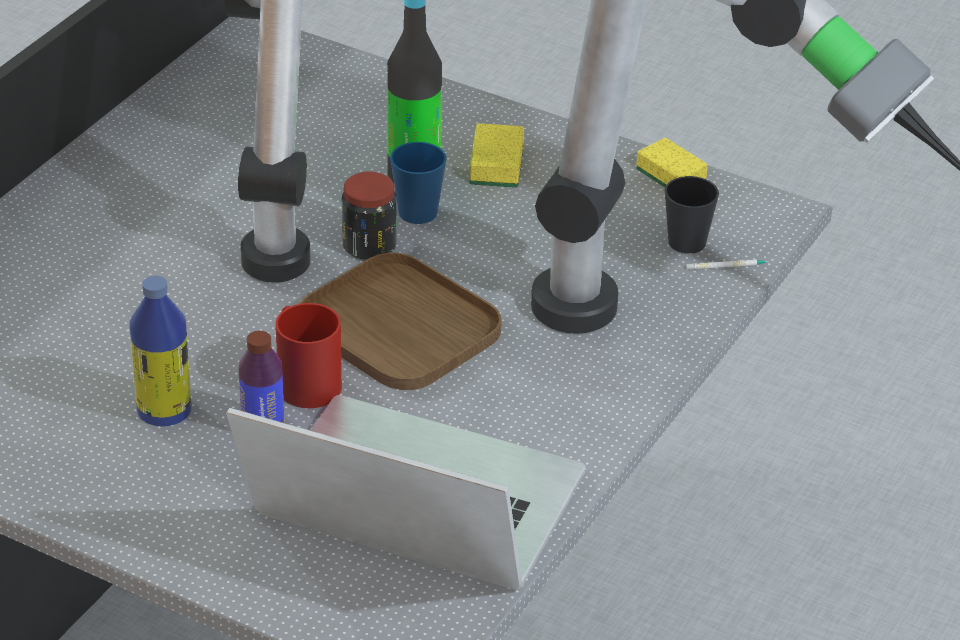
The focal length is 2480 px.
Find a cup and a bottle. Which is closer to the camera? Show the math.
Cup: pixel (689, 212), depth ≈ 336.5 cm
Bottle: pixel (160, 357), depth ≈ 304.6 cm
Compare the depths: 304.6 < 336.5
Closer to the camera: bottle
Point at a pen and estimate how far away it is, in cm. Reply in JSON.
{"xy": [724, 264], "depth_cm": 339.3}
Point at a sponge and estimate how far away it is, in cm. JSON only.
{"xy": [669, 162], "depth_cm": 353.5}
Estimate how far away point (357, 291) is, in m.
3.334
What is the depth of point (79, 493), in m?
3.015
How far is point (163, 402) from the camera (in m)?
3.091
